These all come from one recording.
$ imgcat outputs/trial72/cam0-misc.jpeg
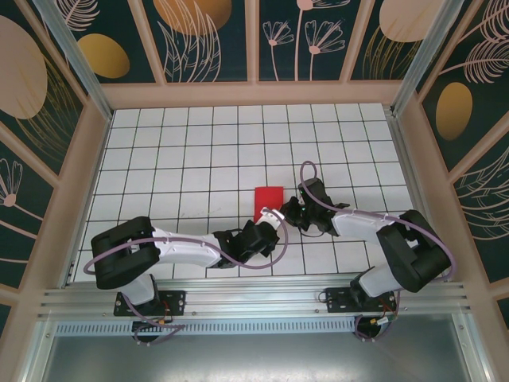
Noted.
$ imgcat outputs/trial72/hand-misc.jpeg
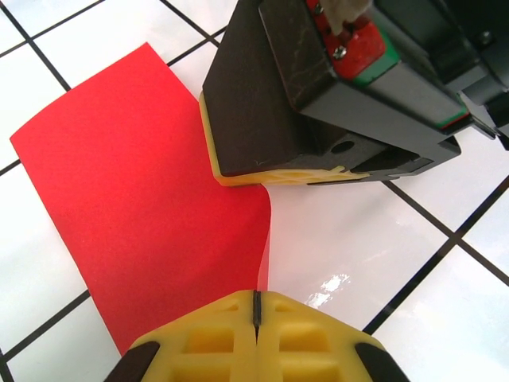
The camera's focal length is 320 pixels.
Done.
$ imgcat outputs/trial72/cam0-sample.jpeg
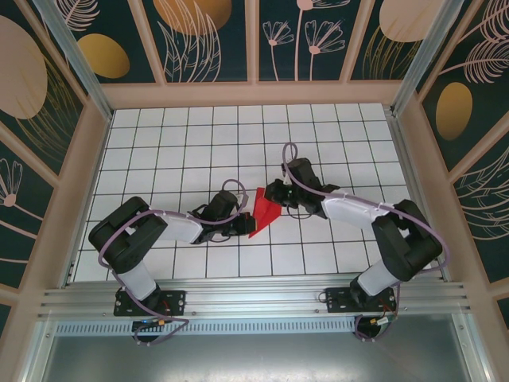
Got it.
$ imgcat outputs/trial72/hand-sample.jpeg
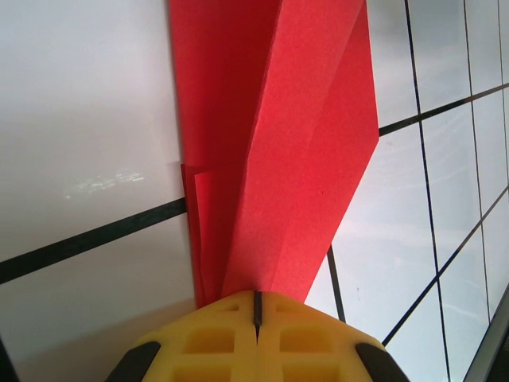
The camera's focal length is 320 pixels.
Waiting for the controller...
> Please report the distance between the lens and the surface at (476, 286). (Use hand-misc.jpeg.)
approximately 14.3 centimeters
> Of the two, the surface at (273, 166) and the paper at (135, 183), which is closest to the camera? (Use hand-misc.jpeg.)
the surface at (273, 166)
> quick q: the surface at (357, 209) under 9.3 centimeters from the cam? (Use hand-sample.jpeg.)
no
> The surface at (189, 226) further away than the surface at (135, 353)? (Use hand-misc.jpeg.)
yes
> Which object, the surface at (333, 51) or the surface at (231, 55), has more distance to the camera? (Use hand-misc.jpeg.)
the surface at (231, 55)
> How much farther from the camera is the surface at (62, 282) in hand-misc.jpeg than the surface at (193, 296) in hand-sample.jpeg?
7.3 centimeters
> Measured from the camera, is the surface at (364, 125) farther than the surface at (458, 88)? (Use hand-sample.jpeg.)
no
